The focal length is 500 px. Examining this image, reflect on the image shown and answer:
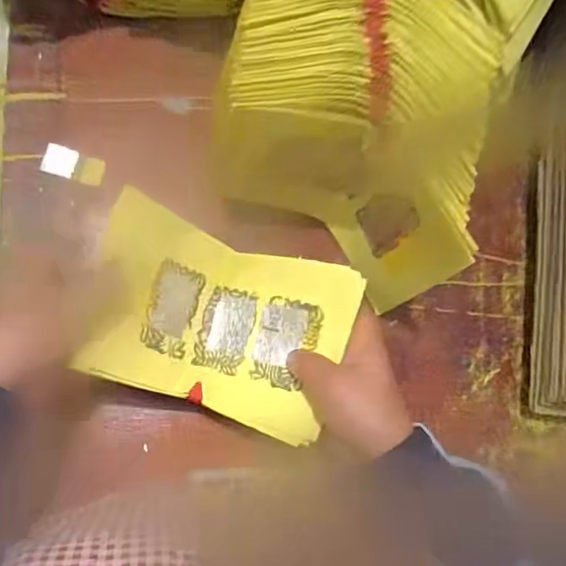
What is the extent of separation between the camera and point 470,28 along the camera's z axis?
379mm

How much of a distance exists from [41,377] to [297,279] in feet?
0.647

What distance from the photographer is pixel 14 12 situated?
0.456 meters

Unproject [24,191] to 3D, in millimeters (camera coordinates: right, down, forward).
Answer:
(-218, -75, 412)

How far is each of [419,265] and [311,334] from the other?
9.5 centimetres

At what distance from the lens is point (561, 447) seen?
0.463 meters

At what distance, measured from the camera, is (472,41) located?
37.6cm

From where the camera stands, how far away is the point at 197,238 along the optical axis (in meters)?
0.385

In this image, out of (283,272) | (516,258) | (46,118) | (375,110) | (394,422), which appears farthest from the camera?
(516,258)

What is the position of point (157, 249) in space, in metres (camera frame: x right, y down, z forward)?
(-0.092, -0.022, 0.360)

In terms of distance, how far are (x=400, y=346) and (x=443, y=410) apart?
69mm

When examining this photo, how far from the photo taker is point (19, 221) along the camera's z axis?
40.5 cm

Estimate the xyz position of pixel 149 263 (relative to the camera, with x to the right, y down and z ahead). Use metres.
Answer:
(-0.097, -0.013, 0.356)

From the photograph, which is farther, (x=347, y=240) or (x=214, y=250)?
(x=347, y=240)

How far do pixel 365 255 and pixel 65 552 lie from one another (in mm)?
331

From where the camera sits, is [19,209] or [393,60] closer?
[393,60]

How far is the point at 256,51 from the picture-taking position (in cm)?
33.7

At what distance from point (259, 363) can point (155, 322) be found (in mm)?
86

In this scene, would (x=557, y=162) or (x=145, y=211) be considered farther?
(x=557, y=162)

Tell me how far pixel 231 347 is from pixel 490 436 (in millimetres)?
249

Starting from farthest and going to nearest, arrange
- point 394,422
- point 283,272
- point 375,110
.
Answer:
point 283,272 → point 375,110 → point 394,422

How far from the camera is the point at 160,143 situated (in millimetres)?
459

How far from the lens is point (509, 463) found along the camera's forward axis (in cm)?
44.7
